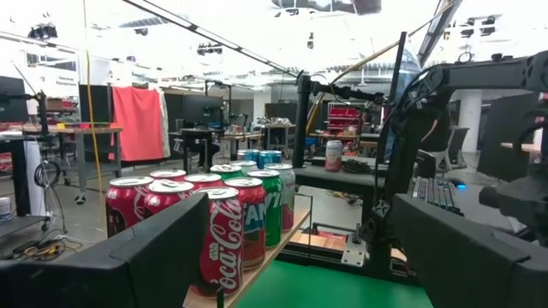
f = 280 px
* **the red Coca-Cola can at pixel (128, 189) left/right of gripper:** Left.
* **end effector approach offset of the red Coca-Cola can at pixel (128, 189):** 0.22m.
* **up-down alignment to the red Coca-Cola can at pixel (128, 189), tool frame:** 0.11m down.
